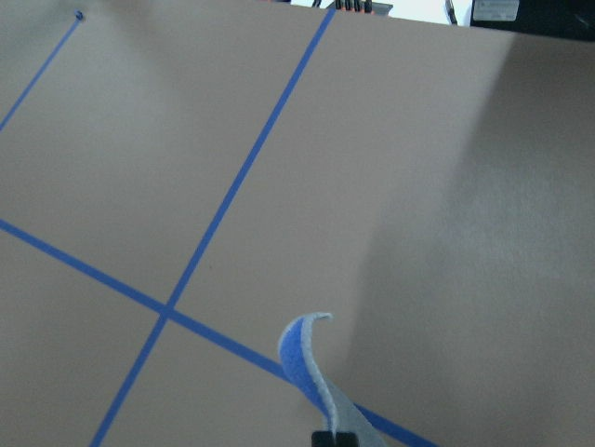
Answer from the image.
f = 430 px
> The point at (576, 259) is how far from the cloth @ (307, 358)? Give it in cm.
About 27.3 cm
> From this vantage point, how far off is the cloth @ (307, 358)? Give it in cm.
About 19.3 cm
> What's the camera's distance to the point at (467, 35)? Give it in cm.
About 46.3 cm
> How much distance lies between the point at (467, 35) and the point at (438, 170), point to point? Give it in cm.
About 16.7 cm
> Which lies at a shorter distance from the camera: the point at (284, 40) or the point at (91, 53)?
The point at (284, 40)
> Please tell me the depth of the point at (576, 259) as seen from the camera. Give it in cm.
About 34.9 cm
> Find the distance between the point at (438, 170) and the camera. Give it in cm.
About 41.1 cm
